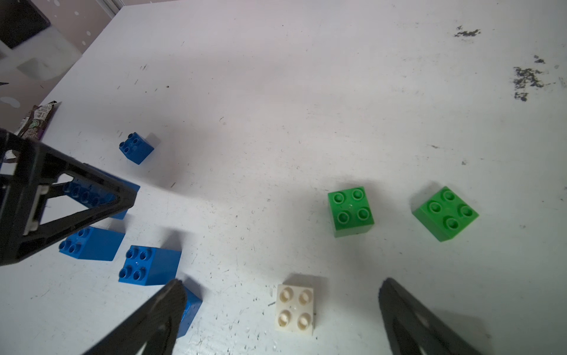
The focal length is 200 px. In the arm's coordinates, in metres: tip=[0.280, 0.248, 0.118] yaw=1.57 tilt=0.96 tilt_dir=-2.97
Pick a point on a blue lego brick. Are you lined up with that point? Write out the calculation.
Blue lego brick: at (150, 264)
Spot straight below the gripper: (306, 287)
Gap right in the image ~ -0.144 m
Gap up in the image ~ 0.016 m
Image right, in the arm's axes = (cos(yaw), sin(yaw)) = (cos(1.57), sin(1.57)) = (0.001, 1.000)
Image up, in the arm's axes = (-sin(yaw), cos(yaw)) = (-1.000, 0.001)
Move = gap right * image right + gap up * image up = -0.144 * (0.001, 1.000) + 0.016 * (-1.000, 0.001) = (-0.016, -0.144) m
New position = tip + move = (0.280, 0.248) + (-0.016, -0.144) = (0.264, 0.104) m
Distance to move = sqrt((-0.016)**2 + (-0.144)**2) = 0.145 m
Lined up (within 0.02 m)? 0.145 >= 0.02, so no
